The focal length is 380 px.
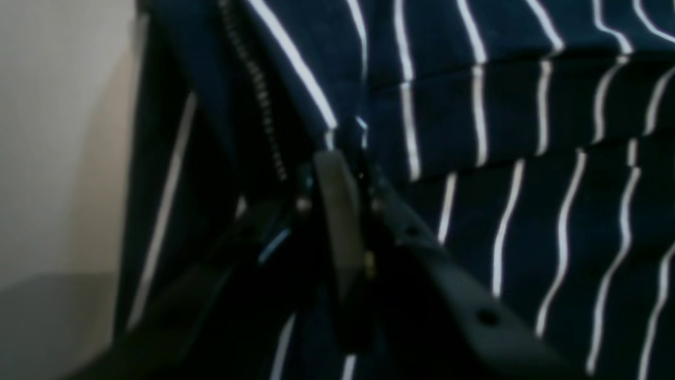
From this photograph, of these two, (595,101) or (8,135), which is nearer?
(8,135)

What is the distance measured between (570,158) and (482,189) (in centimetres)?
4.9

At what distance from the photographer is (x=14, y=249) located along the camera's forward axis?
0.123 m

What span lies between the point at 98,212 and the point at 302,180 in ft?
0.241

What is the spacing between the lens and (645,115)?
0.587 ft

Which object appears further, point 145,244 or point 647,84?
point 647,84

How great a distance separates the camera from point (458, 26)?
0.150m

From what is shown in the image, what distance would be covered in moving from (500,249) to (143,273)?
0.436 feet

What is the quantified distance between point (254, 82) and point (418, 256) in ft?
0.262

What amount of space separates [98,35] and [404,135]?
4.40 inches

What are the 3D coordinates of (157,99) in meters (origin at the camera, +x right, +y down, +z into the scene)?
(-0.059, -0.029, 0.124)

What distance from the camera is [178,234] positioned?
0.400 feet

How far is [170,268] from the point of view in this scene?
122mm

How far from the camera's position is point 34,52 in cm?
12.7

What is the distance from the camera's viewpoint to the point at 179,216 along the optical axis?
12.2 cm

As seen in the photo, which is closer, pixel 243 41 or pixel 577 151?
pixel 243 41

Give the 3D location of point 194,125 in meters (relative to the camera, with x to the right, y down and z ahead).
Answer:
(-0.047, -0.021, 0.124)

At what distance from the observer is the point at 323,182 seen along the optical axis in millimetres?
104

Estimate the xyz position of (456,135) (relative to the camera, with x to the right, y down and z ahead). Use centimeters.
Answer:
(4.6, -2.1, 14.8)

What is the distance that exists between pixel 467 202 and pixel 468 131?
0.092 ft

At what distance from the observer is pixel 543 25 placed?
161 mm
